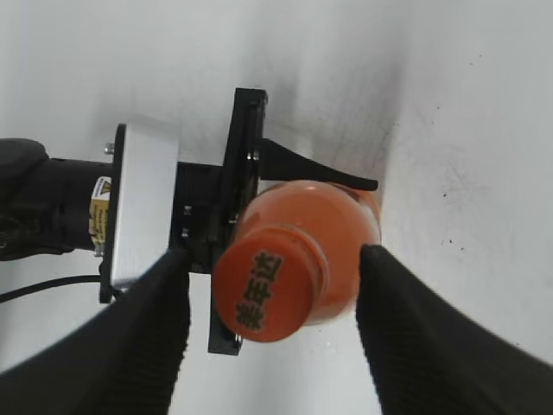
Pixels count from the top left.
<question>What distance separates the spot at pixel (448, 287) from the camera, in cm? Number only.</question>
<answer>32.9</answer>
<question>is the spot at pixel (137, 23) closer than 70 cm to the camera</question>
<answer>Yes</answer>
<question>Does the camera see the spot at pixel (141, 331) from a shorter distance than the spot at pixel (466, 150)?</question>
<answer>Yes</answer>
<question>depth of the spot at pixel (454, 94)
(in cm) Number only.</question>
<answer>32.4</answer>
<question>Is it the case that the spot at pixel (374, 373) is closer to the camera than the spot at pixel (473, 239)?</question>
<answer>Yes</answer>
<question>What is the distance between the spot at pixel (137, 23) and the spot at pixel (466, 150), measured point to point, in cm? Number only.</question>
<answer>30.3</answer>
